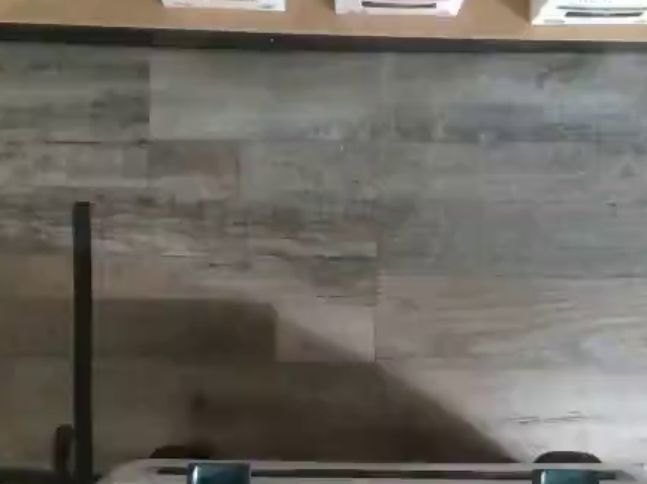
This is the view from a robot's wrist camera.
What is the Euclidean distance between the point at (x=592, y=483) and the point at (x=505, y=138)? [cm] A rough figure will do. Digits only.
46
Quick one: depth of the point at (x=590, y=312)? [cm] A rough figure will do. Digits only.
95
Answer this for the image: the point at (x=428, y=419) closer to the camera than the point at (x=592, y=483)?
No
